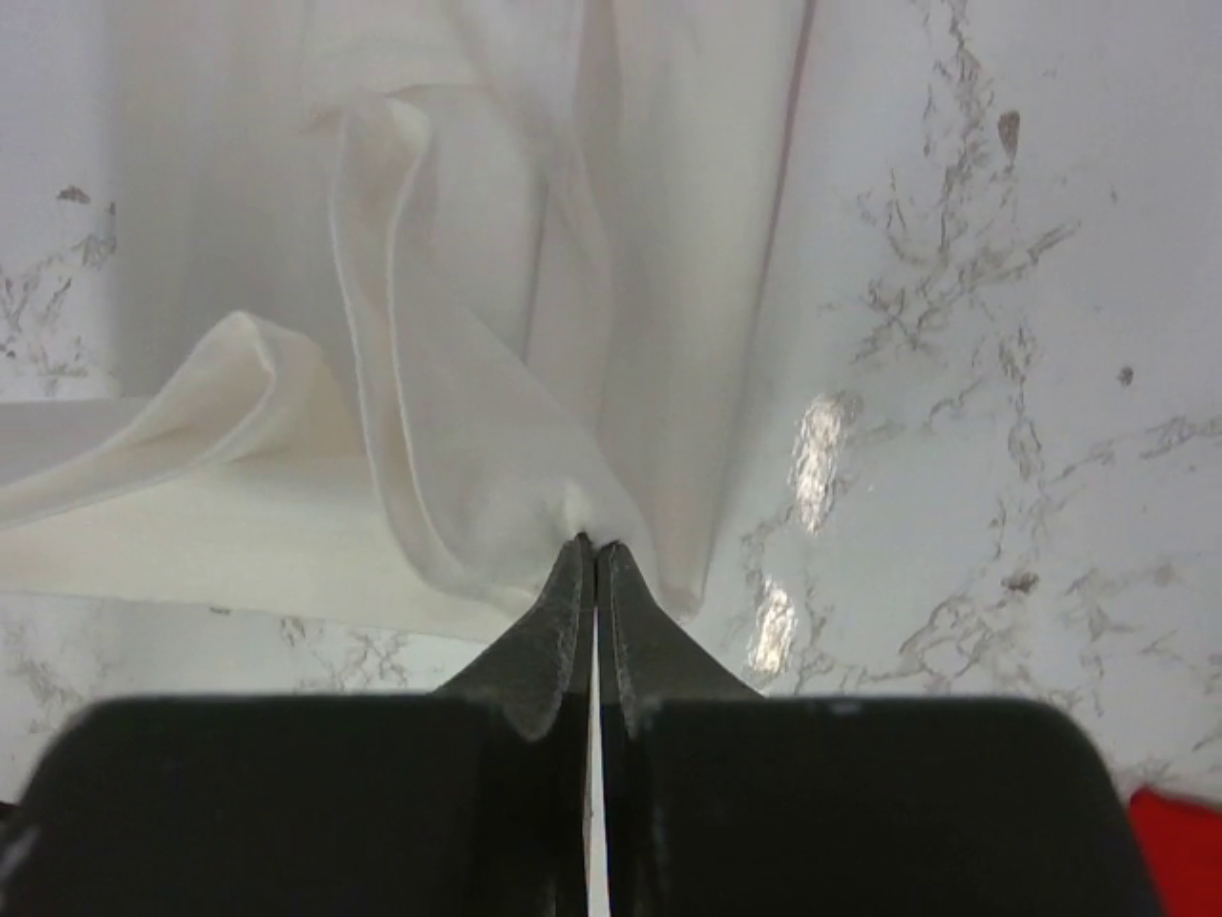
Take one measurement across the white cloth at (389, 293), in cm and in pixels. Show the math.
Real size ~ 25.5 cm
Endpoints: (126, 266), (749, 330)
Size in pixels = sqrt((749 - 126)**2 + (330 - 266)**2) = 626 px
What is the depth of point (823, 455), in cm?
28.4
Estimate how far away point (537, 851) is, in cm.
5.7
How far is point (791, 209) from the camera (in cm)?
26.6
